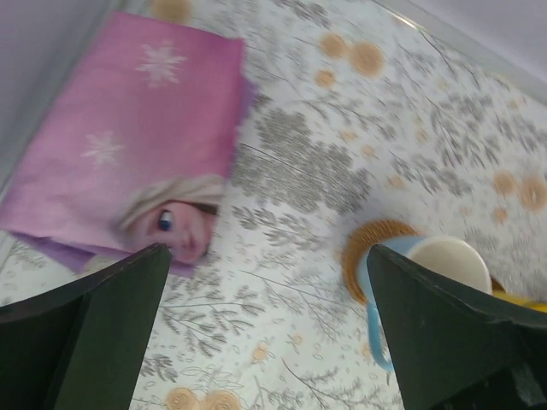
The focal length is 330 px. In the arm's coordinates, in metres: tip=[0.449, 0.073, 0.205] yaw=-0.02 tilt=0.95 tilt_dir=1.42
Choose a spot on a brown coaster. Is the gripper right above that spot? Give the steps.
Brown coaster: at (377, 231)
Going straight down, the gripper lands at: (236, 240)
Error right in the image ≈ 0.149 m
Error up in the image ≈ 0.009 m
Image right, in the arm's axes = (cos(yaw), sin(yaw)) = (cos(-0.02), sin(-0.02)) = (1.000, -0.020)
Image up, in the arm's axes = (-sin(yaw), cos(yaw)) = (0.020, 1.000)
Move = error right * image right + error up * image up = 0.149 * (1.000, -0.020) + 0.009 * (0.020, 1.000) = (0.149, 0.006) m
New position = tip + move = (0.449, 0.073) + (0.149, 0.006) = (0.598, 0.079) m
Distance to move = sqrt(0.149^2 + 0.006^2) = 0.149 m
Lined up (within 0.02 m)? 0.149 >= 0.02, so no
